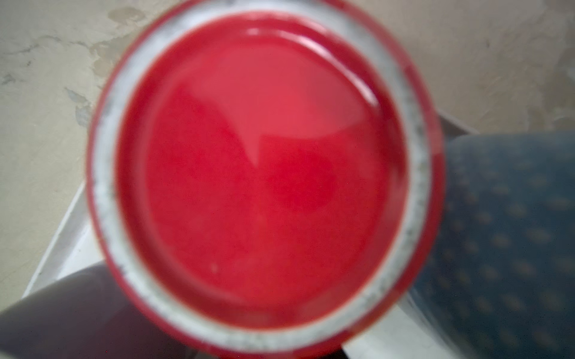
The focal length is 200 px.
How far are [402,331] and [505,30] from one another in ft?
0.583

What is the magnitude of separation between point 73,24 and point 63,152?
0.089m

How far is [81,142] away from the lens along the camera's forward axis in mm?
149

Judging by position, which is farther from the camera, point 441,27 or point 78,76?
point 78,76

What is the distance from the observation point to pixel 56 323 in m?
0.062

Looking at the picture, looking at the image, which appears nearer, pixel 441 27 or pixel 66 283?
pixel 66 283

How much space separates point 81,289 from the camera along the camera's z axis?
7.7 centimetres

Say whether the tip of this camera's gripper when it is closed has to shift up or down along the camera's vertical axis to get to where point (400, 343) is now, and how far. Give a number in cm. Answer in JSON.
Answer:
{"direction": "down", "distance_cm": 4.4}

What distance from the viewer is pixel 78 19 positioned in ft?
0.490

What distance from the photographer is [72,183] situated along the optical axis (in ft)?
0.490

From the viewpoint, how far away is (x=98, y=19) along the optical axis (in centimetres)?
14.7

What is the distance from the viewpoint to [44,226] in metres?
0.152

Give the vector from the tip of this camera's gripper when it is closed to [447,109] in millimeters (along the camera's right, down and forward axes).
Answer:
(100, -89, 27)

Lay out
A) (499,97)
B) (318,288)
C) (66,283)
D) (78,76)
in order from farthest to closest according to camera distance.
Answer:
(78,76), (499,97), (66,283), (318,288)

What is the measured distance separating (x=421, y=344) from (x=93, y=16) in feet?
0.993

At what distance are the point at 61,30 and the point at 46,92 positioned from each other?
0.148 feet

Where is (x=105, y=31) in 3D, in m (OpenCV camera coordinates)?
(-0.130, -0.099, 0.147)

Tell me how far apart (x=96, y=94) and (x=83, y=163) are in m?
0.048

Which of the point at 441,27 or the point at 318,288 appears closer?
the point at 318,288

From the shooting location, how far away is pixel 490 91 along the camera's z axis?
11.9 centimetres

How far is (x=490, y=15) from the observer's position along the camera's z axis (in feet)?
0.392

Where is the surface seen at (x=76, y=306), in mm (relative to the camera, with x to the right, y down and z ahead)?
(-71, 42, 69)

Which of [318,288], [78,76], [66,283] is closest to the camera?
[318,288]

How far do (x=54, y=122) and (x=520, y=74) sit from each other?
1.025 feet

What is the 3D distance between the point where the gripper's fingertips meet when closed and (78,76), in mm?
201

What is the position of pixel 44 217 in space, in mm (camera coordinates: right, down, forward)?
(-181, 29, 152)

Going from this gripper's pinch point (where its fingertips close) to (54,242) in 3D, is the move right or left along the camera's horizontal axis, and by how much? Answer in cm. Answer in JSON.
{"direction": "left", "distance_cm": 15.4}
